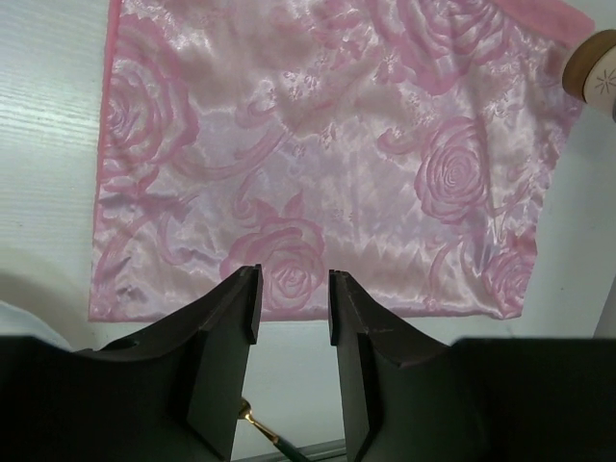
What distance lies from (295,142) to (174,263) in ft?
0.509

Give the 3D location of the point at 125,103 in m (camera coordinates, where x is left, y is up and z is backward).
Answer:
(0.140, 0.101, -0.288)

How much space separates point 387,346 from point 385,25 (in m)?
0.358

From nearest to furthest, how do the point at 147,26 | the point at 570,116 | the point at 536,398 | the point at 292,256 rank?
the point at 536,398 → the point at 147,26 → the point at 292,256 → the point at 570,116

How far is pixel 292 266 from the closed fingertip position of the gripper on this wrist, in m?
0.234

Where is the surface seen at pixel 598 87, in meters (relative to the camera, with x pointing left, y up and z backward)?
(-0.304, 0.154, -0.392)

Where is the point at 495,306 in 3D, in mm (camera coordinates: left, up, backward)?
(-259, -100, -520)

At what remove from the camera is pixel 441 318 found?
1.668ft

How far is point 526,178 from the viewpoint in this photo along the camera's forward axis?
0.494 m

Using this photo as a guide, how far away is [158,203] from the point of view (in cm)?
31.8

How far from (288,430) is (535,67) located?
20.61 inches

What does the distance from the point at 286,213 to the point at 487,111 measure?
0.264m

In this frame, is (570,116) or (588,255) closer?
(570,116)

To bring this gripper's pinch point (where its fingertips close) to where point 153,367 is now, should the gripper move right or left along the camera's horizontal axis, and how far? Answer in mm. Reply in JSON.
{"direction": "left", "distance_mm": 17}

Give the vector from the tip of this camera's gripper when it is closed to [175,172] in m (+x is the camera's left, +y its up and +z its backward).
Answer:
(0.105, 0.068, -0.167)

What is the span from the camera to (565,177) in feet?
1.742

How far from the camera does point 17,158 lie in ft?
0.902

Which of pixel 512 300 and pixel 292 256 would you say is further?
pixel 512 300

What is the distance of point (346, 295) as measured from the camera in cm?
11.2

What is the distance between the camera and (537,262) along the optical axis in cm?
55.9

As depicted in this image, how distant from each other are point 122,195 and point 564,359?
12.75 inches

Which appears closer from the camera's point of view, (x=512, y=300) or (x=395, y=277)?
(x=395, y=277)

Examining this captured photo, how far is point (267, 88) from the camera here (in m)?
0.329

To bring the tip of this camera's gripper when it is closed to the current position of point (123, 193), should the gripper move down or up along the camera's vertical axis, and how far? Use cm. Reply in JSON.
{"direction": "up", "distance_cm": 4.9}

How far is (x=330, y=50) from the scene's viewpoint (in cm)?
34.1

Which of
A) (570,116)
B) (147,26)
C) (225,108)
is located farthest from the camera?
(570,116)

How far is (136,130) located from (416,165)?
280 millimetres
